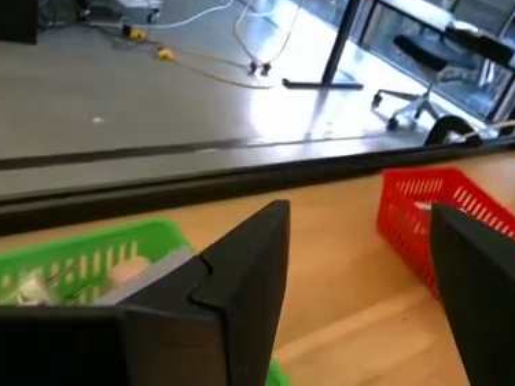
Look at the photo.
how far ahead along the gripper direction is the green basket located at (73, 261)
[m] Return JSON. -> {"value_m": 0.102}
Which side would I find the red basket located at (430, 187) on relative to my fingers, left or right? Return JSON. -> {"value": "right"}
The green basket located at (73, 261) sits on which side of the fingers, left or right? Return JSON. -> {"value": "left"}
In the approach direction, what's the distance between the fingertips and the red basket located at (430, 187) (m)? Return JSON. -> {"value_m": 0.323}
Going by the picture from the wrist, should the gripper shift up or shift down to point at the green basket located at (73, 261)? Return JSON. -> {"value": "down"}
